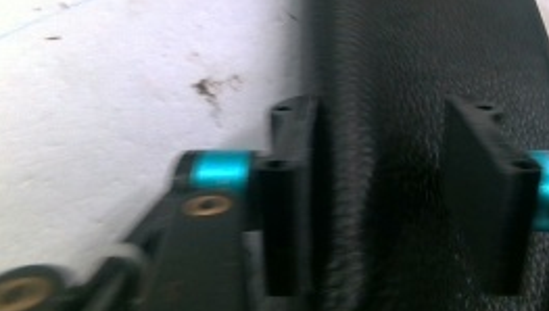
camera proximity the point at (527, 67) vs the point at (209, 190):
The point at (209, 190).
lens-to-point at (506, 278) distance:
0.07 meters.
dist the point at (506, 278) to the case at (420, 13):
0.08 meters.
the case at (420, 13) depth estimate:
0.13 meters.
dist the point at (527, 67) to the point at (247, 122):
0.09 meters.
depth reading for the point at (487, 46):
0.13 meters.
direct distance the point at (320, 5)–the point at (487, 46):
0.06 meters.
